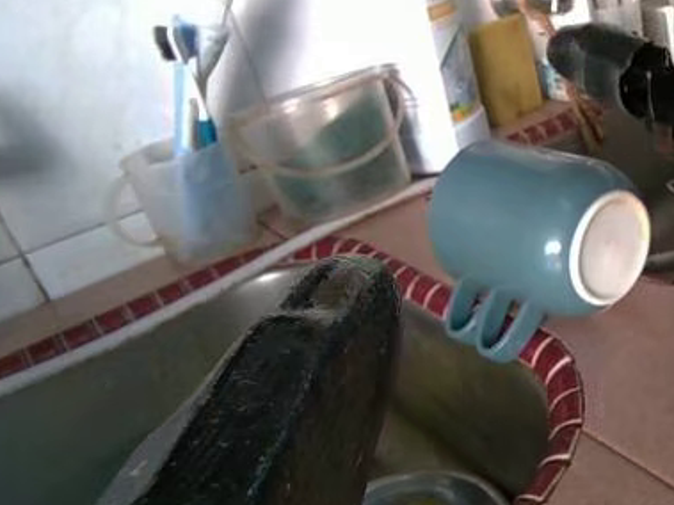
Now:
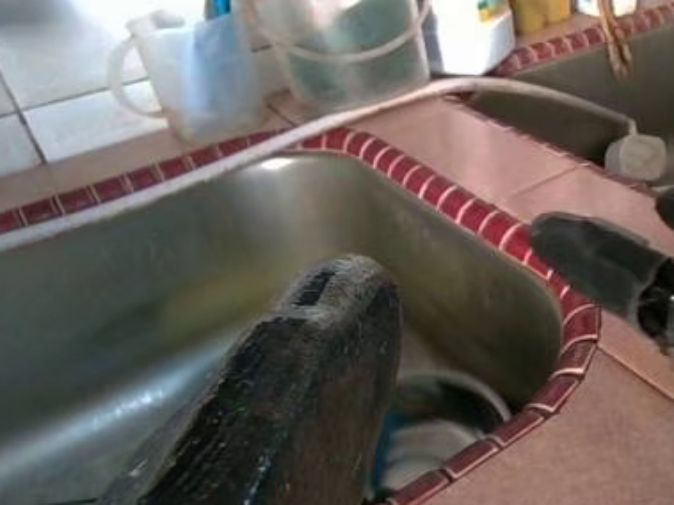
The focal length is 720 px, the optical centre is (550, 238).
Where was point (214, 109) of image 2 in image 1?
[207, 232]
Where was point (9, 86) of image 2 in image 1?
[12, 232]
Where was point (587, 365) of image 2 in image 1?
[573, 450]
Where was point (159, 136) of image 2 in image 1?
[156, 263]
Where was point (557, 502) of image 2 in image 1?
out of view
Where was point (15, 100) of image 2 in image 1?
[17, 244]
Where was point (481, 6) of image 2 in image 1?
[453, 107]
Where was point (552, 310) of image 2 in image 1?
[539, 395]
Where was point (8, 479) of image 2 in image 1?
out of view
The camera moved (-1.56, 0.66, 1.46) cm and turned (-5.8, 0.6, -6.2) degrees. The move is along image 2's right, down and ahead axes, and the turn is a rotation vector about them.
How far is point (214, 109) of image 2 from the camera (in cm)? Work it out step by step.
In image 1: (207, 232)
Lens distortion: small
Without the rotation = (207, 232) rotated by (5.8, -0.6, 6.2) degrees = (201, 121)
Disparity in x = 201 - 214 = -13 px
Pixels from centre = 201 - 550 = -349 px
Depth = (focal length * move right - pixels from centre * move ahead) / disparity = (720 * (-1.56) - (-349) * 1.46) / (-13) = (-1123.2 - (-509.54)) / (-13) = -613.66 / (-13) = 47.2 cm
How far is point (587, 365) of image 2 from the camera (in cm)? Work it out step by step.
In image 1: (573, 450)
Lens distortion: small
Without the rotation = (573, 450) rotated by (5.8, -0.6, 6.2) degrees = (546, 374)
Disparity in x = 546 - 587 = -41 px
Pixels from centre = 546 - 550 = -4 px
Depth = (focal length * move right - pixels from centre * move ahead) / disparity = (720 * (-1.56) - (-4) * 1.46) / (-41) = (-1123.2 - (-5.84)) / (-41) = -1117.36 / (-41) = 27.3 cm
